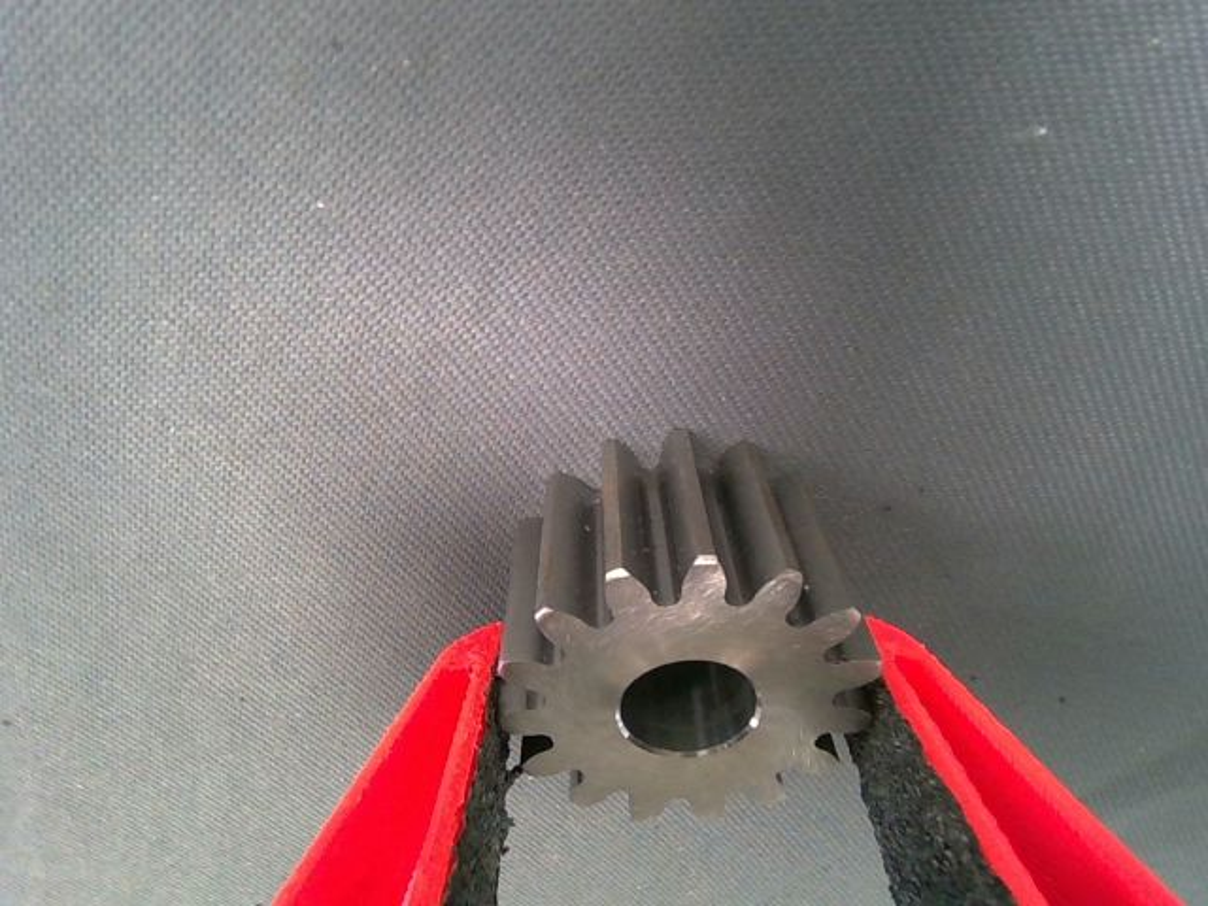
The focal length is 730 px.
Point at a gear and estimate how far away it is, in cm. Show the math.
Position in the image: (655, 708)
Opposite edges: (501, 707), (832, 558)
Apparent size = √((832 − 501)² + (707 − 558)²) = 363 px
True size ≈ 4.0 cm
Distance = focal length × true size ÷ apparent size = 730 × 4.0 ÷ 363 = 8.0 cm
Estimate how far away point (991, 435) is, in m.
0.091
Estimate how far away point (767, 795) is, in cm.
8.8
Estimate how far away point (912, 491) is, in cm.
9.5
